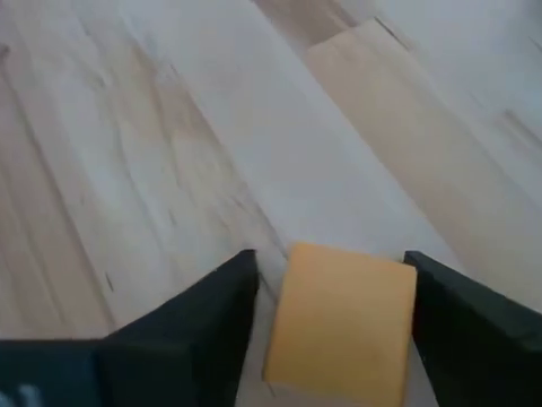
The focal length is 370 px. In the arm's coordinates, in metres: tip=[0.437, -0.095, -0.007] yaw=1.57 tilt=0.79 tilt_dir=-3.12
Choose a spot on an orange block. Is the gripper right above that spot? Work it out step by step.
Orange block: pixel (342, 322)
Spot straight below the gripper: (328, 268)
Error right in the picture: about 0.000 m
Error up in the picture: about -0.019 m
Picture right, in the arm's axes = (cos(yaw), sin(yaw)) = (cos(1.57), sin(1.57)) = (0.001, 1.000)
Picture up, in the arm's axes = (-sin(yaw), cos(yaw)) = (-1.000, 0.001)
Move = error right * picture right + error up * picture up = 0.000 * (0.001, 1.000) + (-0.019) * (-1.000, 0.001) = (0.019, 0.000) m
Target = tip + move = (0.437, -0.095) + (0.019, 0.000) = (0.456, -0.095) m
Length of the move = sqrt(0.019^2 + 0.000^2) = 0.019 m
Lined up (within 0.02 m)? 0.019 < 0.02, so yes
